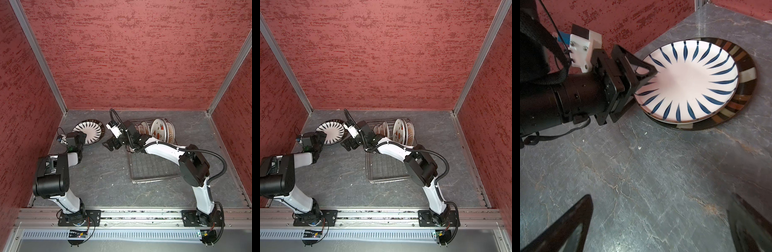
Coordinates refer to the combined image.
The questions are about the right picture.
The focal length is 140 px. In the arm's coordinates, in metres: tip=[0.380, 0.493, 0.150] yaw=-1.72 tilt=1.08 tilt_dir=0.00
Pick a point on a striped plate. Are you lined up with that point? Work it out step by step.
Striped plate: at (688, 80)
Spot straight below the gripper: (681, 214)
Offset right in the picture ≈ 0.038 m
Offset up in the picture ≈ 0.209 m
Picture right, in the arm's axes = (cos(yaw), sin(yaw)) = (cos(-1.72), sin(-1.72)) = (-0.149, -0.989)
Picture up, in the arm's axes = (-sin(yaw), cos(yaw)) = (0.989, -0.149)
Move = offset right * picture right + offset up * picture up = 0.038 * (-0.149, -0.989) + 0.209 * (0.989, -0.149) = (0.201, -0.069) m
Target = tip + move = (0.380, 0.493) + (0.201, -0.069) = (0.581, 0.424) m
Length of the move = sqrt(0.201^2 + (-0.069)^2) = 0.213 m
Lined up (within 0.02 m)? 0.213 >= 0.02, so no
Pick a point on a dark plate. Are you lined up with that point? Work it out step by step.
Dark plate: at (742, 87)
Spot straight below the gripper: (681, 214)
Offset right in the picture ≈ 0.126 m
Offset up in the picture ≈ 0.173 m
Picture right, in the arm's axes = (cos(yaw), sin(yaw)) = (cos(-1.72), sin(-1.72)) = (-0.149, -0.989)
Picture up, in the arm's axes = (-sin(yaw), cos(yaw)) = (0.989, -0.149)
Move = offset right * picture right + offset up * picture up = 0.126 * (-0.149, -0.989) + 0.173 * (0.989, -0.149) = (0.152, -0.150) m
Target = tip + move = (0.380, 0.493) + (0.152, -0.150) = (0.532, 0.343) m
Length of the move = sqrt(0.152^2 + (-0.150)^2) = 0.214 m
Lined up (within 0.02 m)? 0.214 >= 0.02, so no
